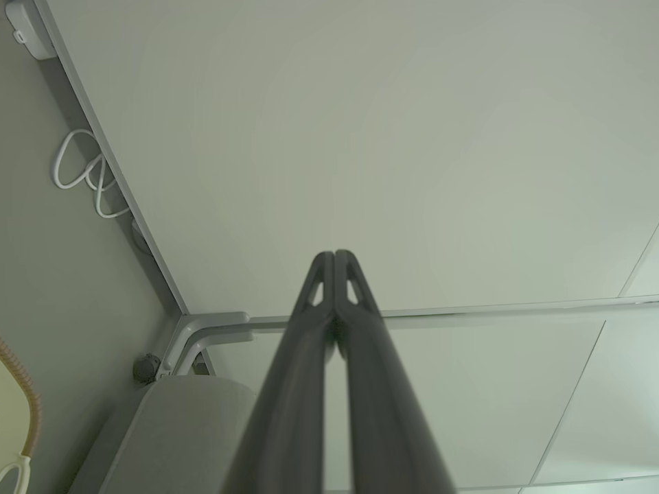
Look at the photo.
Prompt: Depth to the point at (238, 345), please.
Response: 1031 mm

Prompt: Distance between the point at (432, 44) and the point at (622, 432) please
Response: 1547 mm

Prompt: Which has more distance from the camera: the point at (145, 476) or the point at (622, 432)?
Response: the point at (622, 432)

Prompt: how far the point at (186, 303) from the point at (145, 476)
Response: 448 mm

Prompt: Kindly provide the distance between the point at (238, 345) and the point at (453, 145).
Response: 816 mm

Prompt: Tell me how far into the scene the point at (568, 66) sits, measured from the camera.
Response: 544 mm

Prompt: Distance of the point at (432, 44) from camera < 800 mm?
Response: yes

